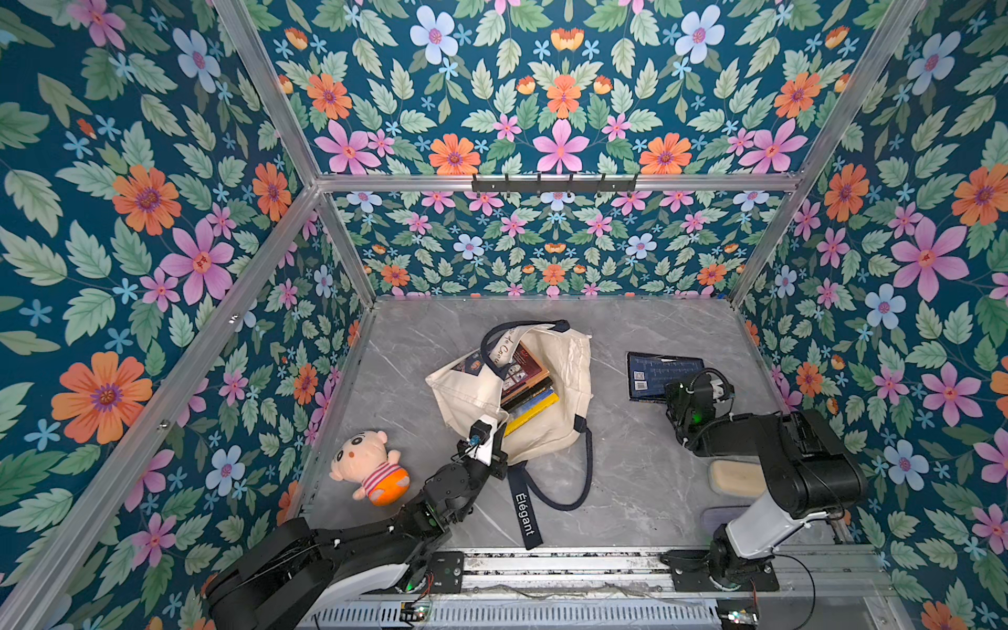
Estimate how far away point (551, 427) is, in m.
0.915
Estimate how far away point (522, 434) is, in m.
0.922
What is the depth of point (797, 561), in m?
0.686
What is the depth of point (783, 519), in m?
0.520
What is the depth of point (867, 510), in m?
0.797
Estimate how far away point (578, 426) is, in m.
0.872
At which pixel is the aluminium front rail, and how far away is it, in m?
(814, 586), 0.693 m
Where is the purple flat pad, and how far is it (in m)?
(711, 517), 0.787 m
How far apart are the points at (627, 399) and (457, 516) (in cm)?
52.5
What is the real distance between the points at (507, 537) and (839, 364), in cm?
82.7
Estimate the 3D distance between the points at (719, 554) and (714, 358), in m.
0.556
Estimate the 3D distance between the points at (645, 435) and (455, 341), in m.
0.580
